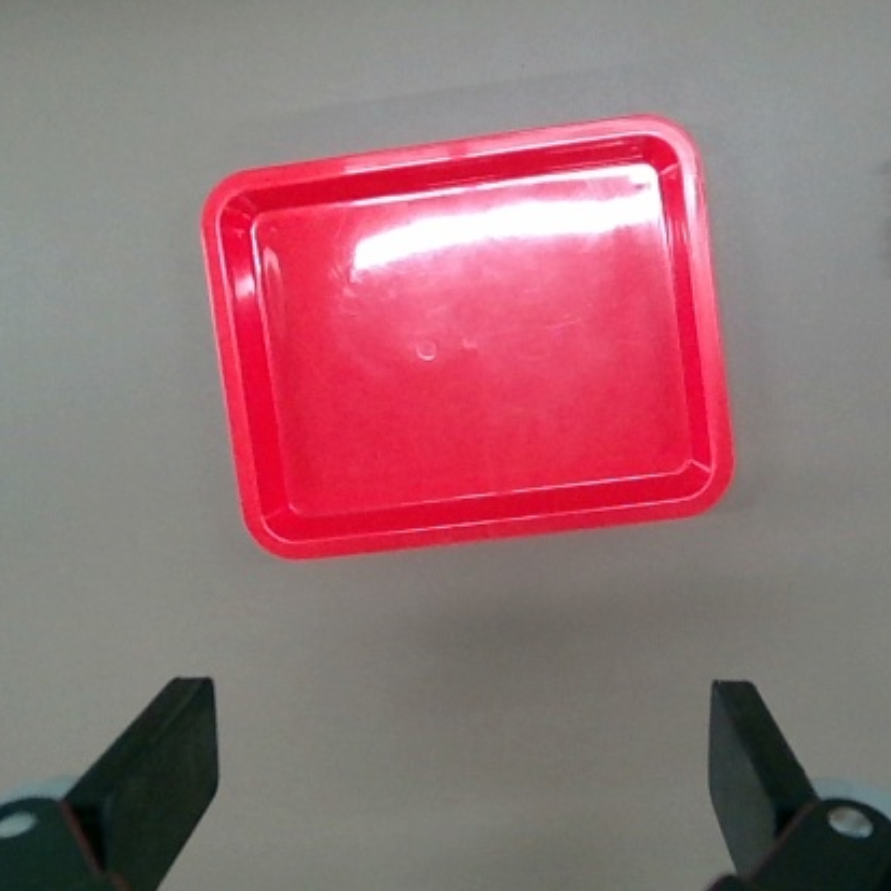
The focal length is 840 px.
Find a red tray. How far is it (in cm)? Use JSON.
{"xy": [471, 350], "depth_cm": 57.5}
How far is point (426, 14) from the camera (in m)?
0.565
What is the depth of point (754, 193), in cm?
56.3
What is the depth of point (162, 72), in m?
0.575
